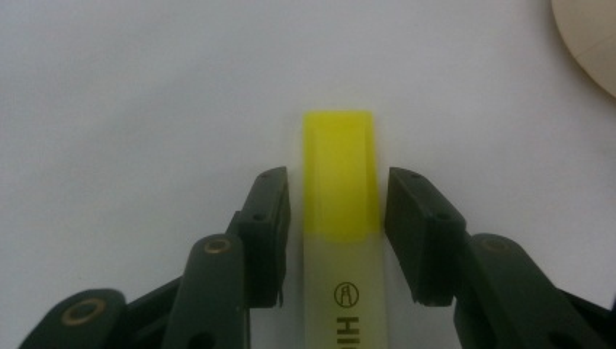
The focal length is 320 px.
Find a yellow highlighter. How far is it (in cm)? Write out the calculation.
Position in the image: (340, 175)
Endpoints: (302, 230), (381, 229)
Span in the image = √((381 − 302)² + (230 − 229)²) = 79 px
Physical span ≈ 2.4 cm
Depth = focal length × physical span / span in the image = 320 × 2.4 / 79 = 9.7 cm
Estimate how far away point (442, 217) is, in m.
0.07
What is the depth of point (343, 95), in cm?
11.6
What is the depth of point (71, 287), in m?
0.10
